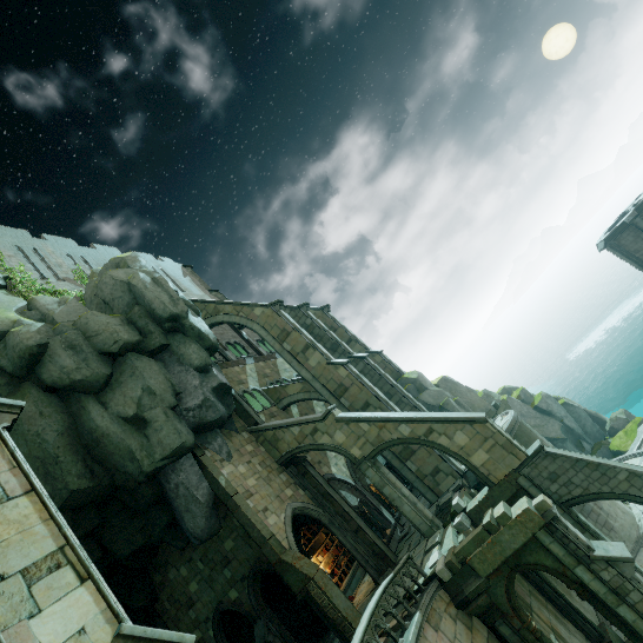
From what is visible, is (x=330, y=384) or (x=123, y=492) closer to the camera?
(x=123, y=492)

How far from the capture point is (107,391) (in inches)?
699

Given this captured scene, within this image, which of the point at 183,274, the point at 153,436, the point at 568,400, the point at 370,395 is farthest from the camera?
the point at 183,274

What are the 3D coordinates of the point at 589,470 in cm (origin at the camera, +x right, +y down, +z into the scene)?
(1092, 609, 1505)

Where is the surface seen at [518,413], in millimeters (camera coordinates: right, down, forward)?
(16002, 7544, 30093)

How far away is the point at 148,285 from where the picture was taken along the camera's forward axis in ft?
67.5

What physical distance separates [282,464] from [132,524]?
7.44m

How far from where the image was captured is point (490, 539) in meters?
12.8

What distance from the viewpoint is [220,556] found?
1751cm

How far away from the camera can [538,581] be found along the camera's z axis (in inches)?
625

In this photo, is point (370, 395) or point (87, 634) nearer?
point (87, 634)

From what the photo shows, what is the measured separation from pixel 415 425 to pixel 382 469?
2895mm

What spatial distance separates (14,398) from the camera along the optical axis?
16674 mm

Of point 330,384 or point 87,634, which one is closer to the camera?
point 87,634

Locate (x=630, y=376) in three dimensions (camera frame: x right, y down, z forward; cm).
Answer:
(4855, 870, 5786)

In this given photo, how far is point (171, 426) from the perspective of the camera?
1732cm

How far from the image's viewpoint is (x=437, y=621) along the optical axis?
12144 mm

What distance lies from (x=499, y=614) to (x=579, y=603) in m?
8.06

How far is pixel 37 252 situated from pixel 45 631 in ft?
86.8

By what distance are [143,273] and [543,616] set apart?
79.5ft

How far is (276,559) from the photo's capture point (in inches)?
637

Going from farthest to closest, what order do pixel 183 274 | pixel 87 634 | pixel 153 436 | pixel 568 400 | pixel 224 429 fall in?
pixel 183 274 > pixel 568 400 > pixel 224 429 > pixel 153 436 > pixel 87 634

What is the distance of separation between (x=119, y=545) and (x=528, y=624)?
16780 mm
